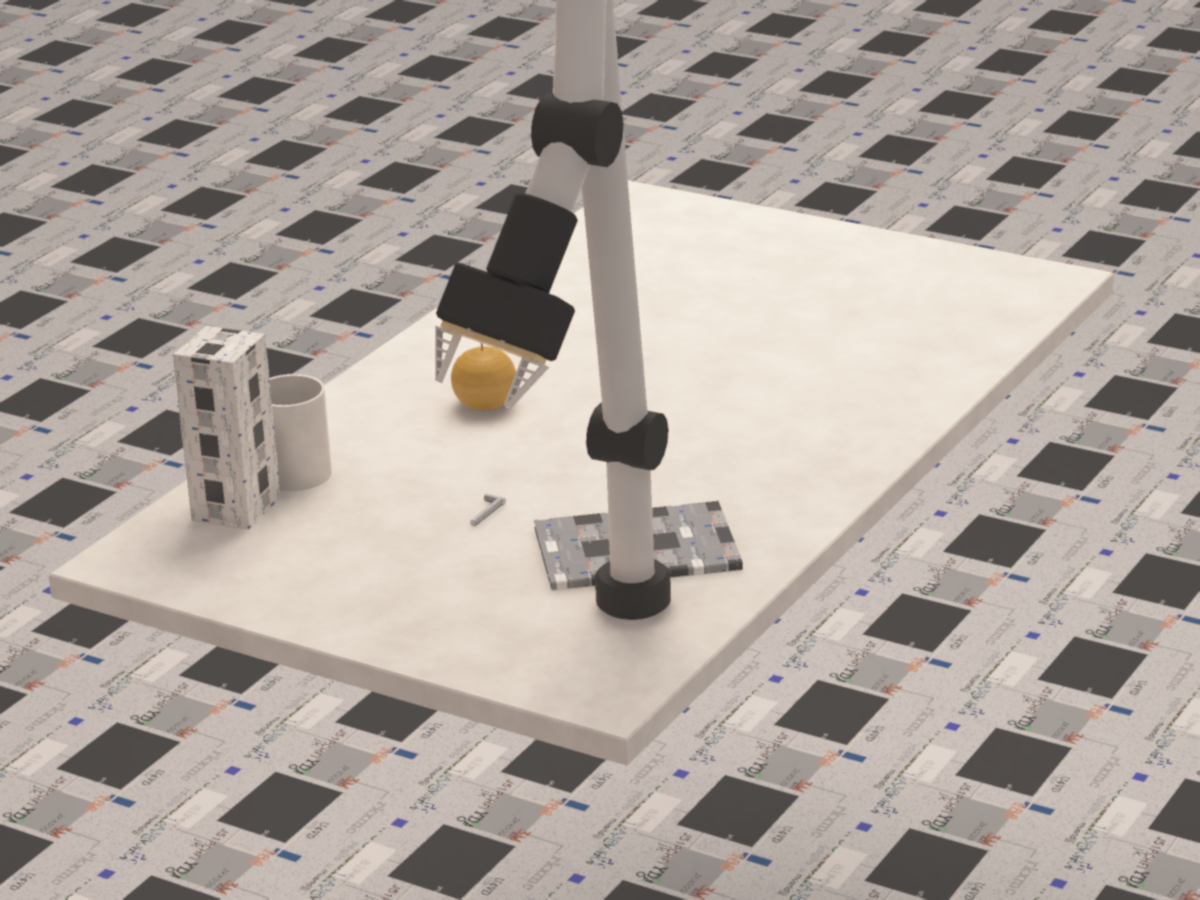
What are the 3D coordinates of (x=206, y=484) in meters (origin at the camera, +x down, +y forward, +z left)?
(0.036, 3.247, 0.411)

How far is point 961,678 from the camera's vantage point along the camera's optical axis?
4.699 metres

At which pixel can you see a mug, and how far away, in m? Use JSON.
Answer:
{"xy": [300, 431], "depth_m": 3.297}

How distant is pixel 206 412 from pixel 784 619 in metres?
1.834

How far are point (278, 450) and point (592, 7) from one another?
2.610 ft

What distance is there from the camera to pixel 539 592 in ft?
10.216

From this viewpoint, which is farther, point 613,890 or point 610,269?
point 613,890

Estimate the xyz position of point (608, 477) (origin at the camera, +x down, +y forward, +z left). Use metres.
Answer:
(0.027, 3.014, -0.008)

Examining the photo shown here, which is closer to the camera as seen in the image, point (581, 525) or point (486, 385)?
point (581, 525)

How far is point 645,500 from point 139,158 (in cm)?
390.1

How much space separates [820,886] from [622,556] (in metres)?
1.321

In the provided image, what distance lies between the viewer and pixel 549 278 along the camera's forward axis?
2.676m

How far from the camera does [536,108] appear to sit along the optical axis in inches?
105.70

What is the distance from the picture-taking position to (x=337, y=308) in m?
5.983

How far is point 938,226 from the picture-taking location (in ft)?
20.426

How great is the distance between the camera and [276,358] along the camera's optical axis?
5793mm

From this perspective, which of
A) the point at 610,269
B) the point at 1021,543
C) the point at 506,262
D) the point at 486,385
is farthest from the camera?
the point at 1021,543

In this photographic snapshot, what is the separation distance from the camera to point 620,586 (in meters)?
3.048

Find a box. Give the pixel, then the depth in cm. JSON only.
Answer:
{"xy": [227, 427], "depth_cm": 320.3}
